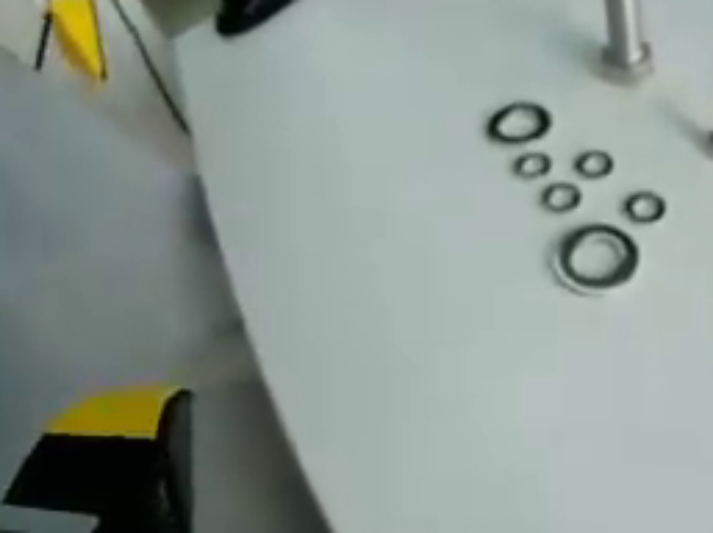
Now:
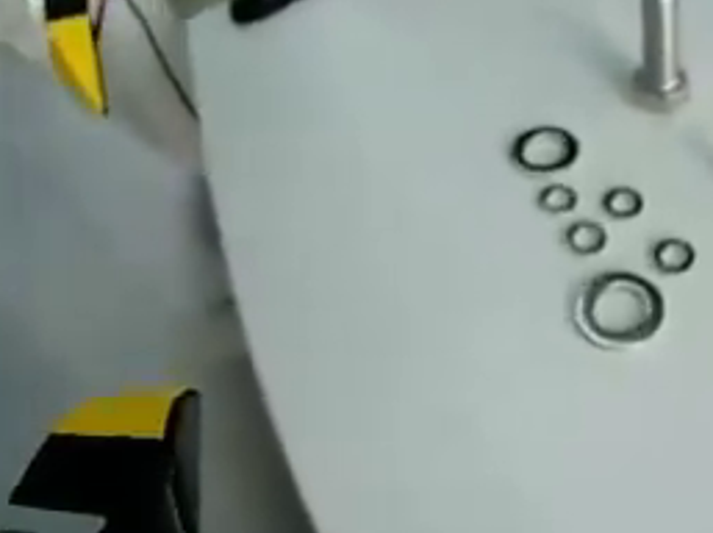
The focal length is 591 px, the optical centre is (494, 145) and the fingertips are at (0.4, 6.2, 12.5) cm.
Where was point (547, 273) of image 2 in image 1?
[526, 232]
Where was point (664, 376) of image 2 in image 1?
[642, 325]
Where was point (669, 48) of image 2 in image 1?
[632, 22]
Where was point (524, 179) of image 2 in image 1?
[501, 150]
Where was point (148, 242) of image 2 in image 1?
[144, 240]
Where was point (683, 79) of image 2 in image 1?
[647, 51]
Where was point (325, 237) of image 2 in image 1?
[316, 219]
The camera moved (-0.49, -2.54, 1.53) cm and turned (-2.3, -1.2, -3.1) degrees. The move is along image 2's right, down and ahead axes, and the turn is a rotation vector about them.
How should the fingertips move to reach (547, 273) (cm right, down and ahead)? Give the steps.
Same point in image 1: (526, 232)
Lens distortion: small
Corrected for the turn = (526, 232) rotated by (2.3, 1.2, 3.1) degrees = (534, 210)
Parallax in y = 210 - 273 = -63 px
Pixels from centre = 210 - 145 = 65 px
Depth = (focal length × move down - pixels from centre × move ahead) / parallax = (591 × (-2.54) - 65 × 1.53) / (-63) = (-1501.14 - 99.45) / (-63) = -1600.59 / (-63) = 25.4 cm
Right of the camera = (x - centre x) × depth / focal length = (547 - 494) × 25.4 / 591 = 2.3 cm
Down from the camera = (y - centre y) × depth / focal length = (273 - 145) × 25.4 / 591 = 5.5 cm
Offset = (right, down, depth) - fingertips = (2.3, 5.5, 25.4) - (0.4, 6.2, 12.5) = (1.9, -0.7, 12.9) cm
Between the fingers? no
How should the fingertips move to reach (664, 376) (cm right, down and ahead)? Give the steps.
Same point in image 1: (642, 325)
Lens distortion: too large to triangulate
Depth by eye ≈ 20.3 cm
Right of the camera ≈ 6.4 cm
Down from the camera ≈ 8.6 cm
Offset = (right, down, depth) - fingertips = (6.4, 8.6, 20.3) - (0.4, 6.2, 12.5) = (6.0, 2.4, 7.8) cm
Between the fingers? no
